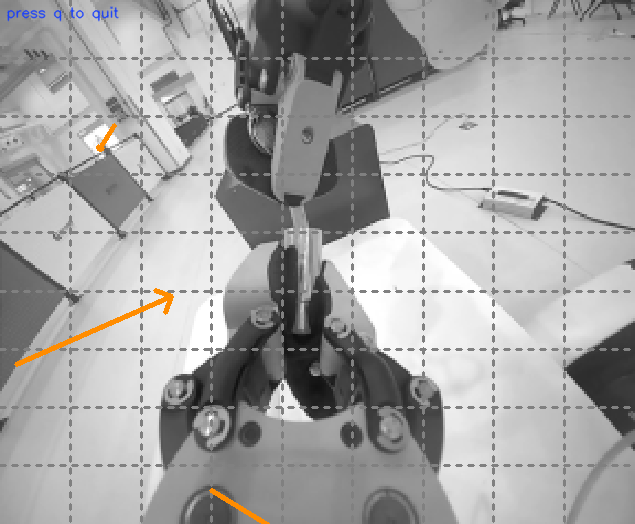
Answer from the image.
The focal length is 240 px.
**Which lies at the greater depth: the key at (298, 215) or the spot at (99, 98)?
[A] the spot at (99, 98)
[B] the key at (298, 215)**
A

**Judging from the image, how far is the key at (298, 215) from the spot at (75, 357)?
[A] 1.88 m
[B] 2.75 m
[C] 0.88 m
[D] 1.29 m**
B

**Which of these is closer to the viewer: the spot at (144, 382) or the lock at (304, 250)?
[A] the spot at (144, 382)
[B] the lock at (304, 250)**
B

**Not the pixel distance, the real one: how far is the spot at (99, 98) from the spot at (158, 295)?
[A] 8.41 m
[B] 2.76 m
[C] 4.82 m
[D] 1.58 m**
C

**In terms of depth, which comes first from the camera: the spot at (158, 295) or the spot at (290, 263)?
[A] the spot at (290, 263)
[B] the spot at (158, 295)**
A

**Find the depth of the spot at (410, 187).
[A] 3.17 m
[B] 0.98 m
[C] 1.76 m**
C

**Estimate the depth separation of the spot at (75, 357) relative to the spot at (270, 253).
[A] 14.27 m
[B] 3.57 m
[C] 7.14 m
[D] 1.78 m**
D

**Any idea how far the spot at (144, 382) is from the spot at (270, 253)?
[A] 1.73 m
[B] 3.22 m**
A

